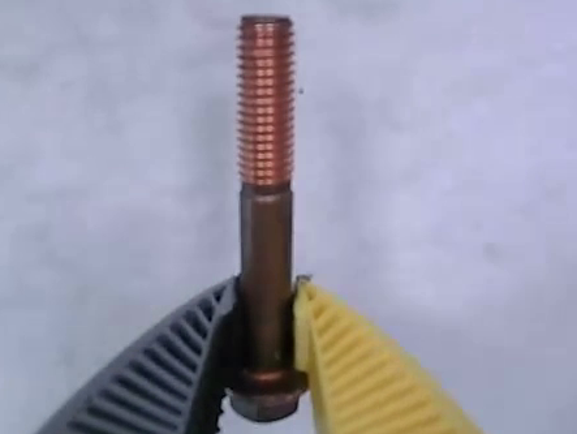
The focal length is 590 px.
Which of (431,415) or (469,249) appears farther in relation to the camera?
(469,249)

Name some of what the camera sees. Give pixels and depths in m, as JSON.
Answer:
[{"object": "copper bolt", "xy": [266, 110], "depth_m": 0.109}]

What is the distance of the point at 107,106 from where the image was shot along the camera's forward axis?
0.15 m

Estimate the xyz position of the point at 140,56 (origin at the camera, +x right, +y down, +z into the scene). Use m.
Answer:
(-0.036, -0.039, 0.142)

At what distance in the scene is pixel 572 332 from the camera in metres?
0.17

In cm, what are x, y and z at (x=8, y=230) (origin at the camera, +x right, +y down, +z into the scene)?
(-7.7, 0.4, 16.4)

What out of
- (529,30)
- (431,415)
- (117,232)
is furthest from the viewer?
(117,232)

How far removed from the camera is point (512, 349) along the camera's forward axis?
0.555 feet

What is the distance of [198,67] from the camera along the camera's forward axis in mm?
142

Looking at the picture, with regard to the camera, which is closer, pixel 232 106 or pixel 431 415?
pixel 431 415

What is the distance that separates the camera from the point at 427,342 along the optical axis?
0.17 m

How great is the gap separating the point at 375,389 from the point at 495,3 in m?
0.09

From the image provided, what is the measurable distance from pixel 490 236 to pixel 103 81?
0.11 metres

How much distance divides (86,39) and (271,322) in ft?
0.27

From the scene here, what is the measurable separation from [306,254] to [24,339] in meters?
0.09

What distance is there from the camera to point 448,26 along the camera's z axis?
135mm

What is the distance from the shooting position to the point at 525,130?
0.14 m

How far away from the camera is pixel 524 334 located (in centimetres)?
16.7
